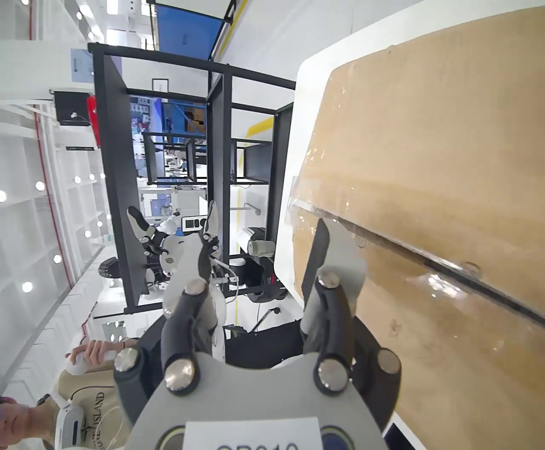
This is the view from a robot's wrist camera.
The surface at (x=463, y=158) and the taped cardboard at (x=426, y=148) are 2.0 cm apart.
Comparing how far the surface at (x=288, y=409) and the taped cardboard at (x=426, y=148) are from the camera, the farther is the taped cardboard at (x=426, y=148).
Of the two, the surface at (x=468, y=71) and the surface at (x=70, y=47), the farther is the surface at (x=70, y=47).
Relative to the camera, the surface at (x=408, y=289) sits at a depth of 13.6 cm.
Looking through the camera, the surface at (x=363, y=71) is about 15.0 cm away.
